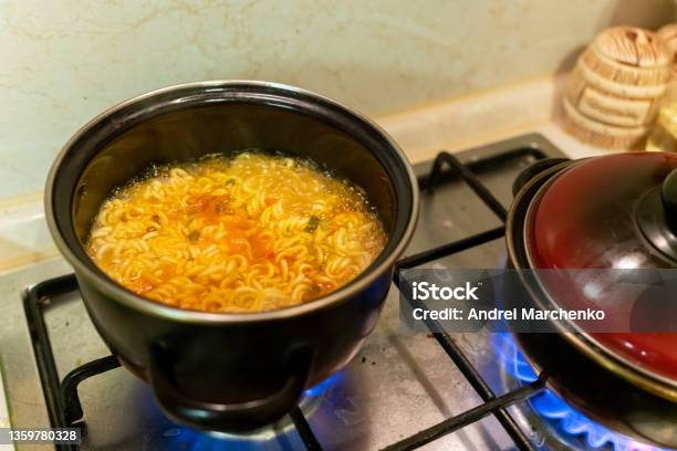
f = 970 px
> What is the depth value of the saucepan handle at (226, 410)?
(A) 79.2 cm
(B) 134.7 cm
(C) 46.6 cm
(C) 46.6 cm
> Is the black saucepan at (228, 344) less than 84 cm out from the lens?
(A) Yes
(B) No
(A) Yes
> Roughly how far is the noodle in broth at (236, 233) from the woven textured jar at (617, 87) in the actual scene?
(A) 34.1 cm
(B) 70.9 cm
(A) 34.1 cm
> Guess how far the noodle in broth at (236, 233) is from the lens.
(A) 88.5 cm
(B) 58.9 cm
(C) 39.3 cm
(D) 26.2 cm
(B) 58.9 cm
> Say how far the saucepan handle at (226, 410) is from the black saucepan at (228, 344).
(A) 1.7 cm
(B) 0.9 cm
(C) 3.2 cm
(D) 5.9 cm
(C) 3.2 cm
